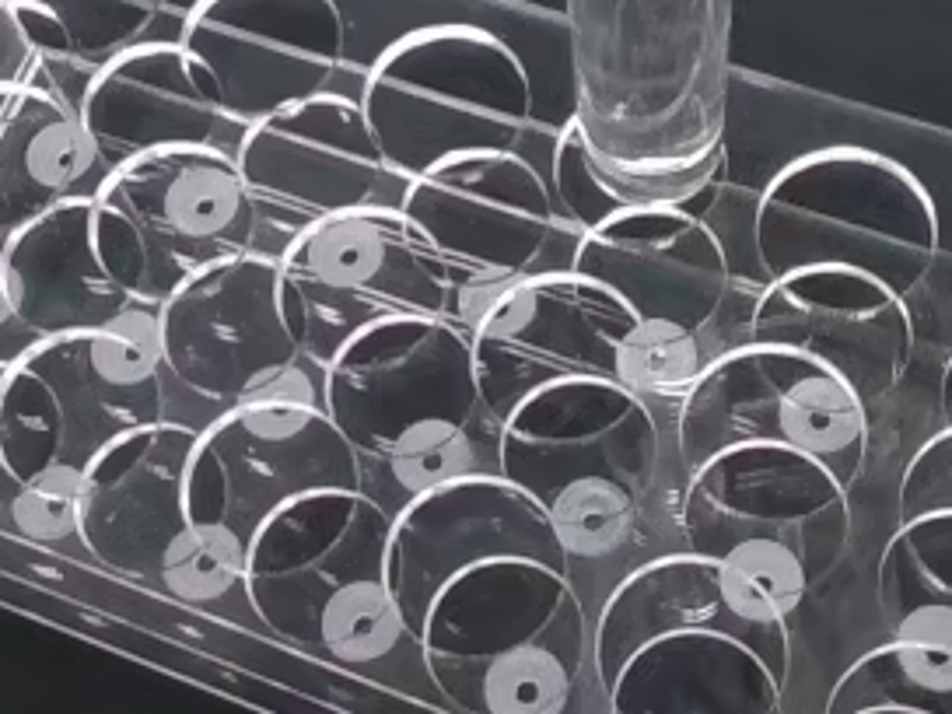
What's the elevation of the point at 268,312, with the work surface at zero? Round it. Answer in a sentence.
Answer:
Its height is 0.00 m.
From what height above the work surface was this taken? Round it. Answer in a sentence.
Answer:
It's 0.29 m up.
